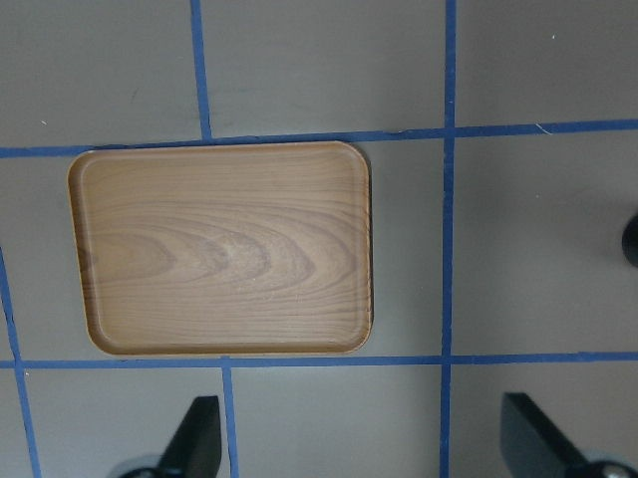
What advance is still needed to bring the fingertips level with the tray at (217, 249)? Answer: 33.3 centimeters
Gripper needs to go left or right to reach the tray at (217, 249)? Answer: left
